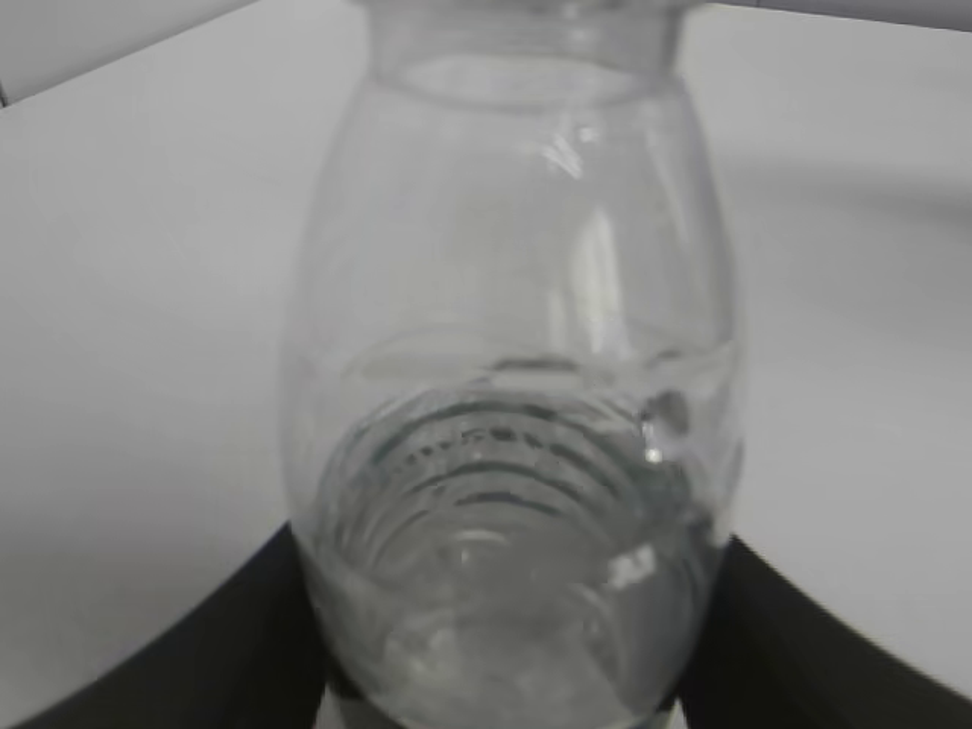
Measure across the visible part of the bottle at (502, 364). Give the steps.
Real size ≈ 15.6 cm
Opposite edges: (281, 364), (738, 364)
Apparent size = 738 - 281 = 457 px
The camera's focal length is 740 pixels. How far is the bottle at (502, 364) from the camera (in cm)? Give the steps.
Depth = focal length * real size / apparent size = 740 * 15.6 / 457 = 25.3 cm
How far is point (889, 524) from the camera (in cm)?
20.3
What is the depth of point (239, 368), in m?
0.249
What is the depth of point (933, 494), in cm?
21.2
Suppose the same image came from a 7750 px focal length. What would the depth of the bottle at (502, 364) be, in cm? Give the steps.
Depth = focal length * real size / apparent size = 7750 * 15.6 / 457 = 264.6 cm
